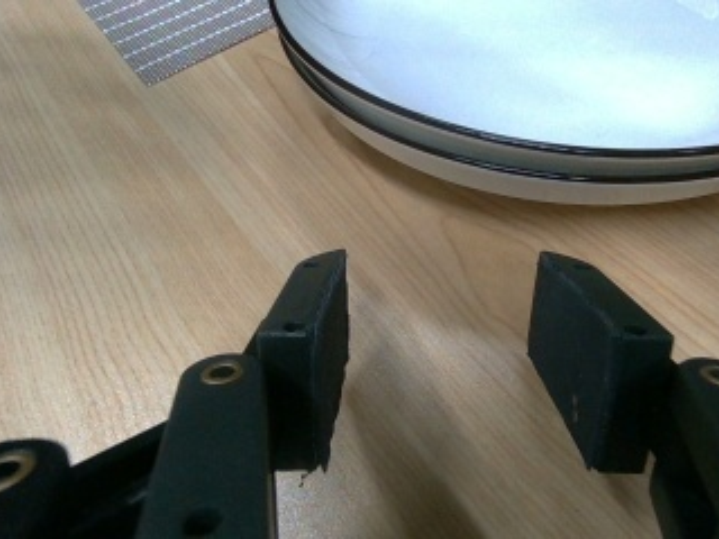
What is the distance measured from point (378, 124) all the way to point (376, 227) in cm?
3.3

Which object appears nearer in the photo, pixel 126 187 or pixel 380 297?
pixel 380 297

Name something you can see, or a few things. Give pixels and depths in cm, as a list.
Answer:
- white plate [592, 102]: 14.2 cm

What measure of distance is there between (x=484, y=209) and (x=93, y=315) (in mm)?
110

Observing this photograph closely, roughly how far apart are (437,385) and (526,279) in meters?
0.037

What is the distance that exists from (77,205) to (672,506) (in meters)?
0.171

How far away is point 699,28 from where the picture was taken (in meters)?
0.153

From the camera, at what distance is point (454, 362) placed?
11.3 cm

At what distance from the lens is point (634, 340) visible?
64 mm

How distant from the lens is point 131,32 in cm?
21.5

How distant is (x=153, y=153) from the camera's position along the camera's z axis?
169mm

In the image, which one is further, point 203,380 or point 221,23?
point 221,23

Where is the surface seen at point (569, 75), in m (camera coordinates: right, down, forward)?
(0.067, -0.062, 0.151)

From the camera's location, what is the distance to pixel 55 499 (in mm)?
53

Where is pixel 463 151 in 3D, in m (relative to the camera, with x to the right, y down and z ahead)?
(0.022, -0.025, 0.103)

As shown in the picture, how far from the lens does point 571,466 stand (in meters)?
0.097

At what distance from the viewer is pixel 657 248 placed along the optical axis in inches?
4.85

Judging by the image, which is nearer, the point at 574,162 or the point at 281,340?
the point at 281,340
